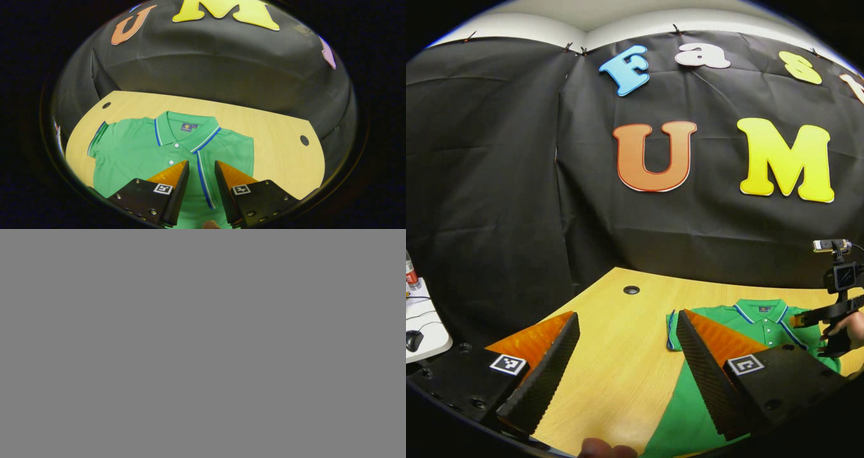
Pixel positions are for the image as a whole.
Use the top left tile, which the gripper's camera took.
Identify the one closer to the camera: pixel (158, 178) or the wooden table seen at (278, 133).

pixel (158, 178)

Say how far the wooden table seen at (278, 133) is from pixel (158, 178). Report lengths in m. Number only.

0.345

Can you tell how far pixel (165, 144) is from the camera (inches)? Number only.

8.3

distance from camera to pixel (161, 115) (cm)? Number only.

28.1

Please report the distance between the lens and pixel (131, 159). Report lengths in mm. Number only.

164

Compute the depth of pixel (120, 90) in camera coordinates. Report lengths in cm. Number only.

42.8

